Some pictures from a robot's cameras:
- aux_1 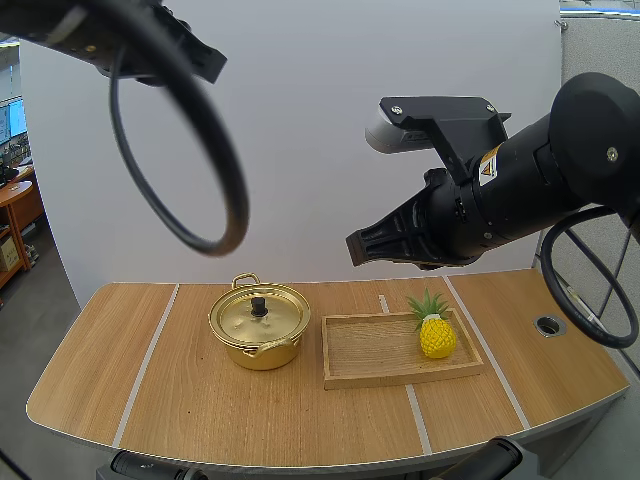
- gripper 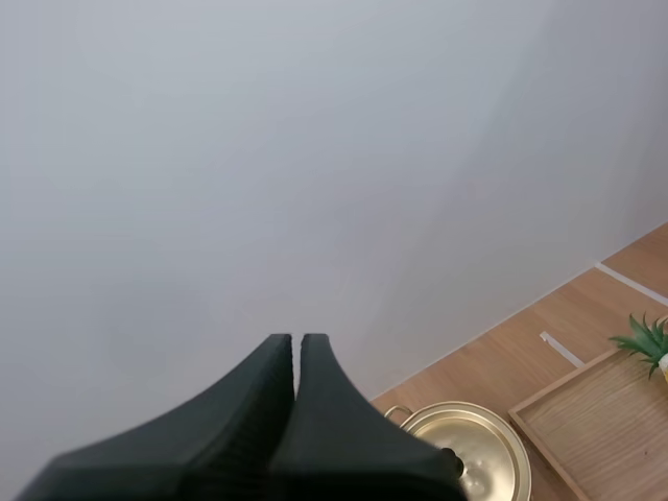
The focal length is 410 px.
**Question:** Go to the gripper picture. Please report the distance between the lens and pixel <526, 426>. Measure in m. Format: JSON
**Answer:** {"value_m": 0.493}

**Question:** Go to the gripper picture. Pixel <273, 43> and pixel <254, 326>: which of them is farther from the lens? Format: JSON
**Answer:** {"value": "pixel <254, 326>"}

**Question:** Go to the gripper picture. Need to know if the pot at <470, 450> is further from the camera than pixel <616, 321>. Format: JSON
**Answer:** {"value": false}

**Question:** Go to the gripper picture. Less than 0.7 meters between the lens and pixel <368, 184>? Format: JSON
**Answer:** {"value": true}

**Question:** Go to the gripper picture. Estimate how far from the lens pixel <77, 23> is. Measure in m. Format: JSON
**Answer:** {"value_m": 0.283}

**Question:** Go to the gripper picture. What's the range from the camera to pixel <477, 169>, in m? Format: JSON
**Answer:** {"value_m": 0.519}

